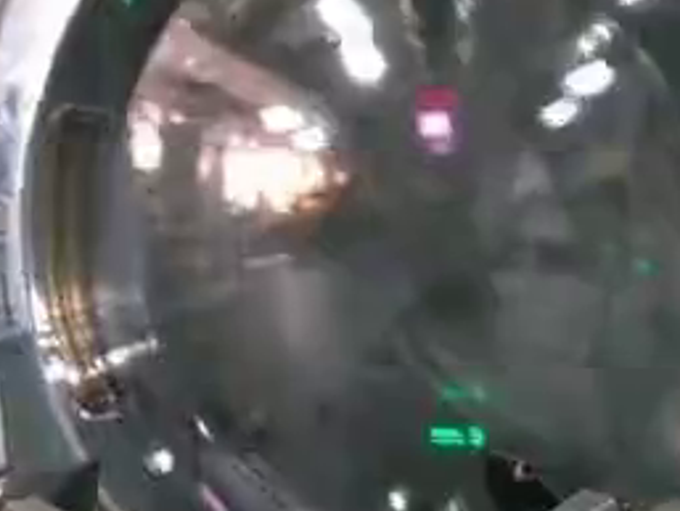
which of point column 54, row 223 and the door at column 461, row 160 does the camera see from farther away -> Farther: point column 54, row 223
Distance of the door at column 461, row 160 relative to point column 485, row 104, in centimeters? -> About 3.0 centimeters, straight-line.
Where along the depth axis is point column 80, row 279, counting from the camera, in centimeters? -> Roughly 54.8 centimeters.
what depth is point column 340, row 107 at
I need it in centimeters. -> Maybe 48.2 centimeters.
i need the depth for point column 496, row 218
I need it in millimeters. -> I'd estimate 448 millimeters.
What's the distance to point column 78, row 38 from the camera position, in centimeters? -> 50.9 centimeters from the camera.
